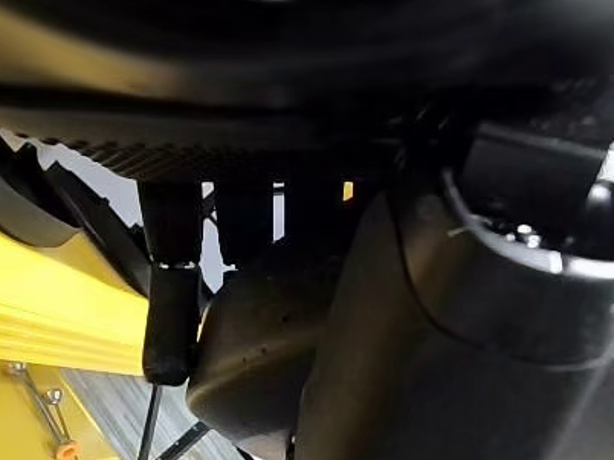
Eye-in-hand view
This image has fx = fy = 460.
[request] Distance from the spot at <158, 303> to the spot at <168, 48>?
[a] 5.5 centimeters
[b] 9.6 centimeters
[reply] [b] 9.6 centimeters
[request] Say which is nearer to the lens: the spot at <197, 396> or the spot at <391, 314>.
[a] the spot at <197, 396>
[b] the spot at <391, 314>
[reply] [b] the spot at <391, 314>
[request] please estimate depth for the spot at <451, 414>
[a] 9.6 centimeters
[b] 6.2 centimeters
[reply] [b] 6.2 centimeters
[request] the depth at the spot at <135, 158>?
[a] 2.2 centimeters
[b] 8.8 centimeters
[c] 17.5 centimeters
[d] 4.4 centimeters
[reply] [b] 8.8 centimeters
